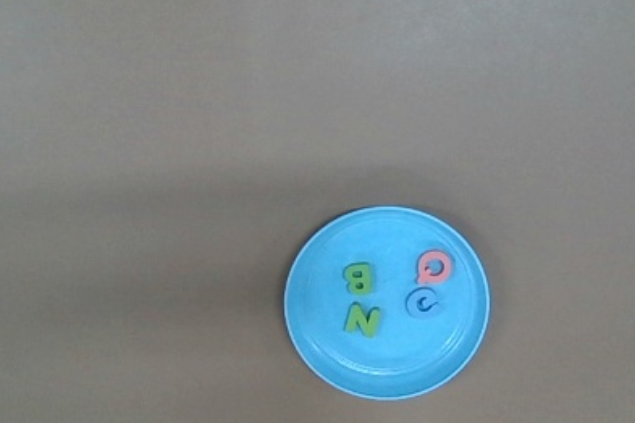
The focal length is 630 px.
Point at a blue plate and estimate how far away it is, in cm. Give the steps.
Location: (385, 296)
Endpoints: (285, 303), (488, 303)
Apparent span = 488 - 285 = 203 px
True span ≈ 19.7 cm
Depth = focal length · true span / apparent span = 630 · 19.7 / 203 = 61.1 cm
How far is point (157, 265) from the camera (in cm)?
62.6
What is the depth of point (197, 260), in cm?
62.4
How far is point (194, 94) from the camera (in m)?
0.59
